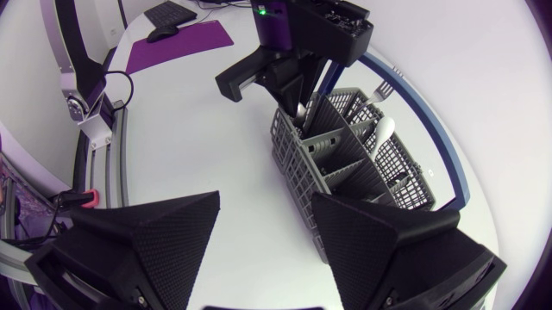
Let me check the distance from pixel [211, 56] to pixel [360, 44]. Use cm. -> 47.8
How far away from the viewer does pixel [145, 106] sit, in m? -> 0.378
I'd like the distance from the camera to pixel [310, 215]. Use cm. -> 25.0
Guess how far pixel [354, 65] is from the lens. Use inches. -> 21.6
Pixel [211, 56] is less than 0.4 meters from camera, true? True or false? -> False.
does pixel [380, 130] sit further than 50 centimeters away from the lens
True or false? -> False.
